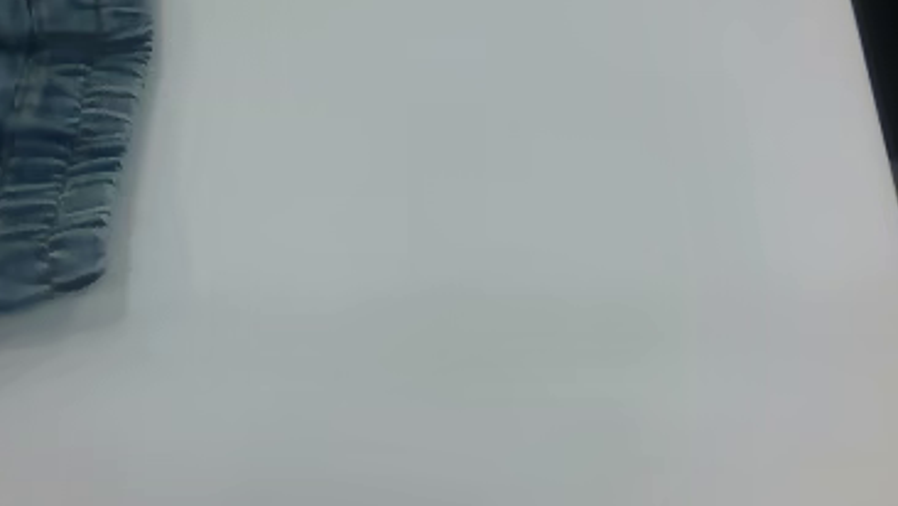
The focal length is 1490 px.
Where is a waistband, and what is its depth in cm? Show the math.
Position in the image: (72, 42)
Edges: (31, 52), (142, 71)
Size in pixels = sqrt((142 - 31)^2 + (71 - 52)^2) = 113 px
True size: about 3.9 cm
Depth = focal length * true size / size in pixels = 1490 * 3.9 / 113 = 51.4 cm
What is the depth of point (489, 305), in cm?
46.2
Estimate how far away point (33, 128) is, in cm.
49.1
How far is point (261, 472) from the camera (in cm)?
43.3
